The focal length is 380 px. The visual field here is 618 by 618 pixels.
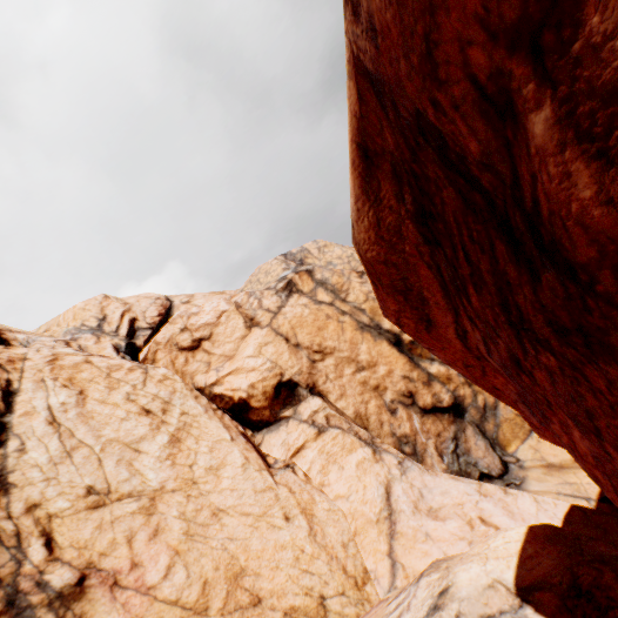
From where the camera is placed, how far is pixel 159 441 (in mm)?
15579

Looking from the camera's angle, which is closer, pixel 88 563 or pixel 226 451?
pixel 88 563

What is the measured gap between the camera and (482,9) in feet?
5.25

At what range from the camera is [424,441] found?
20.7 meters

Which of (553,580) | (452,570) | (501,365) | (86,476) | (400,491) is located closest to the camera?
(501,365)

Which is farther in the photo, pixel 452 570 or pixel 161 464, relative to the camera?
pixel 161 464

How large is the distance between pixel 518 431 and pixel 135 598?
2117 centimetres

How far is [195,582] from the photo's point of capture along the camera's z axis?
10642mm

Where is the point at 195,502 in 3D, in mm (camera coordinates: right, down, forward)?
(-4227, 7188, 13447)

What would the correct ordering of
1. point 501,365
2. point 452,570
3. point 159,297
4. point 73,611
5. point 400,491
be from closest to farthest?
1. point 501,365
2. point 452,570
3. point 73,611
4. point 400,491
5. point 159,297

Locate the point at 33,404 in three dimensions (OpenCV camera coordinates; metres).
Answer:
(-10.96, 3.82, 14.22)

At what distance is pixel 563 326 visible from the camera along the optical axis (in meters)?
2.17

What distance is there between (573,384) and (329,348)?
20.0 metres

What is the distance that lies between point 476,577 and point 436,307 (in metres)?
7.19

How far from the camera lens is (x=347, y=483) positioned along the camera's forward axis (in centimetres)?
1538

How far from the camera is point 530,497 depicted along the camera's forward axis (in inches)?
509

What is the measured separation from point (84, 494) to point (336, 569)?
8911mm

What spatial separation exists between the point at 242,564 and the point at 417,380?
47.5ft

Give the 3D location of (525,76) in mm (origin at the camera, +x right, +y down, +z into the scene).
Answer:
(862, -924, 1594)

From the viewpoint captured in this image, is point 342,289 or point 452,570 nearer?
point 452,570

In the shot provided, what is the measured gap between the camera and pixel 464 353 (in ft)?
14.0

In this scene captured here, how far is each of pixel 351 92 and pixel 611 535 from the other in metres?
13.8

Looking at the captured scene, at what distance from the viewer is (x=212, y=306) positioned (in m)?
25.1
